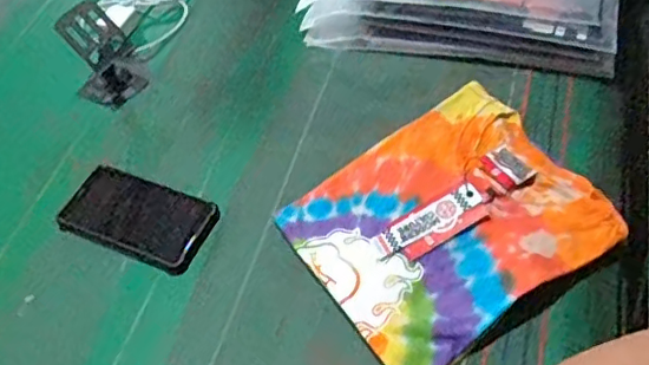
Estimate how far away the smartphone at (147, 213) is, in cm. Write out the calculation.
Edges: (75, 192), (202, 245)
Actual span across the view: about 14.3 cm
Span in the image = sqrt((202 - 75)^2 + (245 - 192)^2) = 138 px
Focal length: about 660 px
Depth = focal length * actual span / span in the image = 660 * 14.3 / 138 = 68.4 cm
